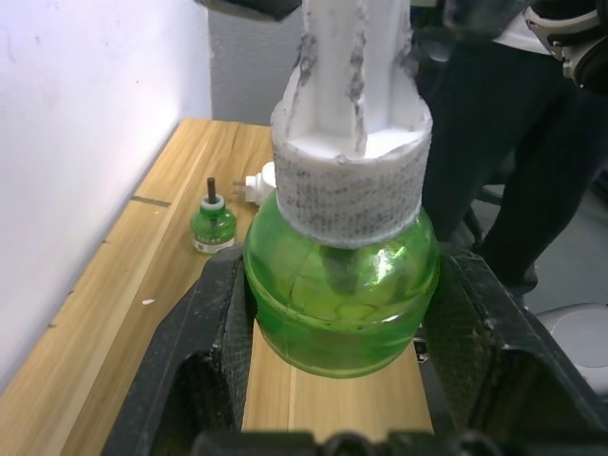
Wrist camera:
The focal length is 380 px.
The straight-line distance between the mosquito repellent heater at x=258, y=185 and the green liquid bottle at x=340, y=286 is 34.2 cm.
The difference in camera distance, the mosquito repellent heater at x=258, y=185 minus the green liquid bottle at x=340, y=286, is 33.4 cm.
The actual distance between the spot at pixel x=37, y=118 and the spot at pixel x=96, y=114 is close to 7.9 cm.
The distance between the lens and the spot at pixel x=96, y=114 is 33.0 cm.
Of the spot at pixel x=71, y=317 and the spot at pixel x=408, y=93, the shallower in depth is the spot at pixel x=408, y=93.
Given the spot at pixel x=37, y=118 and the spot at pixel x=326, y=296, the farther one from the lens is the spot at pixel x=37, y=118.
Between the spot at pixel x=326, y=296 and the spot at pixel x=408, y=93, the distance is 3.7 cm.
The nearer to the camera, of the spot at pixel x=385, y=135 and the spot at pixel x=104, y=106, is the spot at pixel x=385, y=135.
